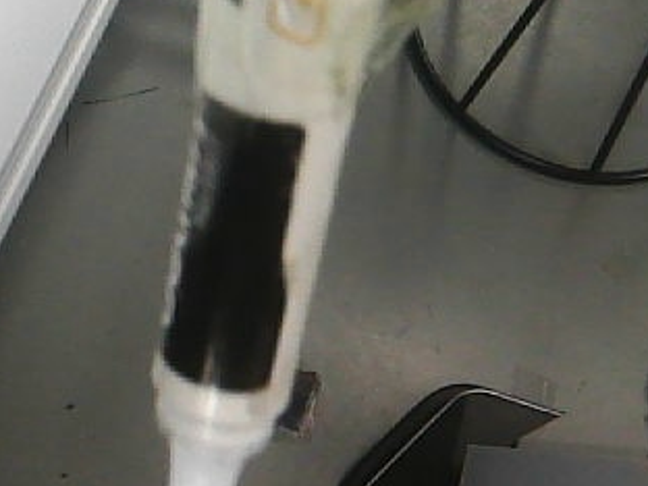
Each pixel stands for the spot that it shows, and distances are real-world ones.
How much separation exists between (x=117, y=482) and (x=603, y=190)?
64.4 cm

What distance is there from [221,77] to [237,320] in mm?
22

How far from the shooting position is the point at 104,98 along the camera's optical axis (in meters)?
1.19

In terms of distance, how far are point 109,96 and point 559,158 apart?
1.794ft

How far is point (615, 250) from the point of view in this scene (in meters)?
1.20

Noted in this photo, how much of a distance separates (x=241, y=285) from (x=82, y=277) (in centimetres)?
106.1

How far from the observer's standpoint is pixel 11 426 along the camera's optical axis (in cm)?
105.8

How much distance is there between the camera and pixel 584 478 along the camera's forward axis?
28.68 inches

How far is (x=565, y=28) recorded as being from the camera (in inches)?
51.16

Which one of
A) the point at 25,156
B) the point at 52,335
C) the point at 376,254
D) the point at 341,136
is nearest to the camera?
the point at 341,136

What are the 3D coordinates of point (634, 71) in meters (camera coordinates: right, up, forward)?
(0.395, 0.218, 1.288)

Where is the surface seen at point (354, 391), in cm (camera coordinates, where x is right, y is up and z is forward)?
(3.2, -15.7, 111.5)

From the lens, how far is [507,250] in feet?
3.90

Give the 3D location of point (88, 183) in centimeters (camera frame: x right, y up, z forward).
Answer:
(-26.8, 6.7, 115.5)

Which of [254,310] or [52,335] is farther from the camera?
[52,335]

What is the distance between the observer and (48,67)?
1.552 ft

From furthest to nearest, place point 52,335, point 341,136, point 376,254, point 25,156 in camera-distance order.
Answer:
point 376,254, point 52,335, point 25,156, point 341,136

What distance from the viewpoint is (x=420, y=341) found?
1.14m

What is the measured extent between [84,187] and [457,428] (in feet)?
1.61

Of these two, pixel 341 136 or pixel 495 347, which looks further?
pixel 495 347

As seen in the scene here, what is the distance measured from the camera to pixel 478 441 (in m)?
0.99

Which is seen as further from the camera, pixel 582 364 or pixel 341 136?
pixel 582 364

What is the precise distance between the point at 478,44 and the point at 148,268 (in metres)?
0.50
